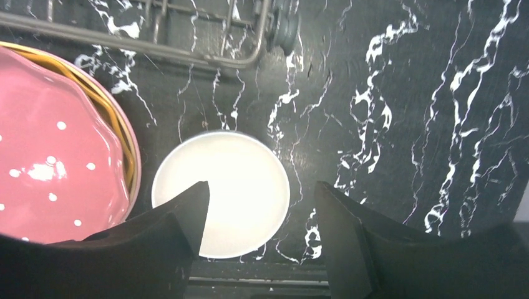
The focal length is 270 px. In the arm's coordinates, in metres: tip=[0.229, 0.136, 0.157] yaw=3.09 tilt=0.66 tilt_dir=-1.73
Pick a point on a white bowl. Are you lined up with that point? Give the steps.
White bowl: pixel (223, 158)
Where the gripper would land if it went straight down: (253, 154)
Error right in the image ≈ -0.025 m
Error up in the image ≈ -0.002 m
Image right, in the arm's axes = (cos(yaw), sin(yaw)) = (cos(3.09), sin(3.09)) = (-0.999, 0.052)
Image up, in the arm's axes = (-sin(yaw), cos(yaw)) = (-0.052, -0.999)
Move = error right * image right + error up * image up = -0.025 * (-0.999, 0.052) + (-0.002) * (-0.052, -0.999) = (0.025, 0.001) m
Goal = tip + move = (0.229, 0.136) + (0.025, 0.001) = (0.254, 0.137) m
Distance to move = sqrt(0.025^2 + 0.001^2) = 0.025 m
Lined up (within 0.02 m)? 0.025 >= 0.02, so no
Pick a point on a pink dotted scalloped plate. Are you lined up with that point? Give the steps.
Pink dotted scalloped plate: pixel (65, 196)
Where the gripper would land if it went straight down: (253, 154)
Error right in the image ≈ -0.160 m
Error up in the image ≈ -0.035 m
Image right, in the arm's axes = (cos(yaw), sin(yaw)) = (cos(3.09), sin(3.09)) = (-0.999, 0.052)
Image up, in the arm's axes = (-sin(yaw), cos(yaw)) = (-0.052, -0.999)
Move = error right * image right + error up * image up = -0.160 * (-0.999, 0.052) + (-0.035) * (-0.052, -0.999) = (0.162, 0.027) m
Goal = tip + move = (0.229, 0.136) + (0.162, 0.027) = (0.391, 0.163) m
Distance to move = sqrt(0.162^2 + 0.027^2) = 0.164 m
Lined up (within 0.02 m)? 0.164 >= 0.02, so no
